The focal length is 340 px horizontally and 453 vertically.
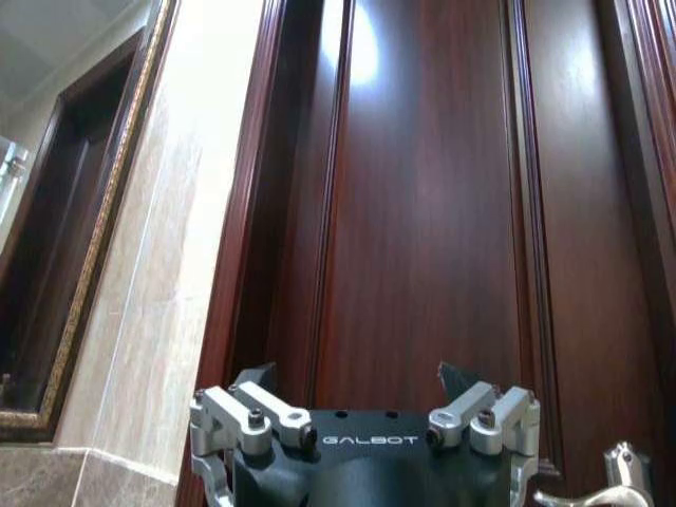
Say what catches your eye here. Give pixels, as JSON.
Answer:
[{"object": "door handle", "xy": [623, 495]}]

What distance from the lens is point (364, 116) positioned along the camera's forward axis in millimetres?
808

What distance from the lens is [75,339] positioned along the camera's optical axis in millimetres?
799

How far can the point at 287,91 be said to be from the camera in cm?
88.9

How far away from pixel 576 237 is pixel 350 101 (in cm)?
54.1

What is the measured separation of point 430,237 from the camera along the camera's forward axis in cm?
63.9

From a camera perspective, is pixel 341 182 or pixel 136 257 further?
pixel 136 257

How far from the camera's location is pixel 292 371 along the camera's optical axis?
70.6cm

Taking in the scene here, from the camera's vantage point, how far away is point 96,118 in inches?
62.71

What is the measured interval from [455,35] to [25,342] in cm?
178.0

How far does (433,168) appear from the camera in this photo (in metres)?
0.675

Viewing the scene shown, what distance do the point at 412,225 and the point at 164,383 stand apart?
0.595 meters

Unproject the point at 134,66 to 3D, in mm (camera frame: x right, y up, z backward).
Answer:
(-702, 493, -1166)

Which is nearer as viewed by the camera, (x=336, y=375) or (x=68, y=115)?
(x=336, y=375)

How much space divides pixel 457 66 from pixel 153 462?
878 mm

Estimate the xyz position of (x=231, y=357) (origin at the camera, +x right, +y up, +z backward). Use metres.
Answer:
(-0.212, -0.145, -0.669)

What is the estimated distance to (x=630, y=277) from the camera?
463mm

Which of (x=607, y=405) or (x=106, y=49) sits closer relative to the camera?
(x=607, y=405)
